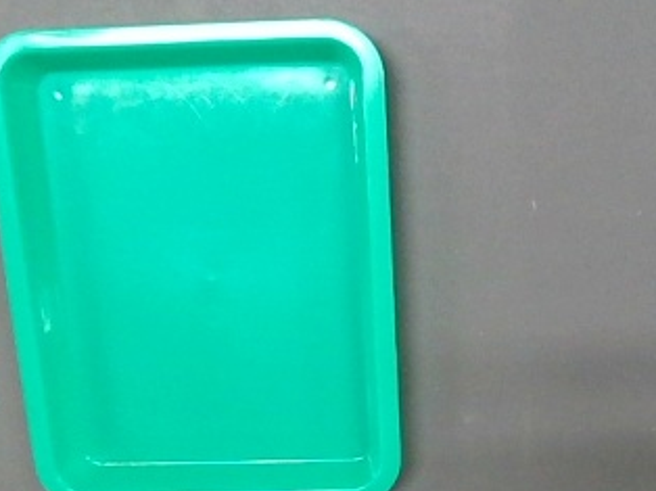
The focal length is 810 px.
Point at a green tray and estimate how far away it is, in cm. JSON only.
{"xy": [189, 172], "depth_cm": 55.7}
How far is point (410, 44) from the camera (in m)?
0.54
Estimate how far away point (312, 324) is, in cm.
57.9
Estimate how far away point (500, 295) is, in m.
0.57
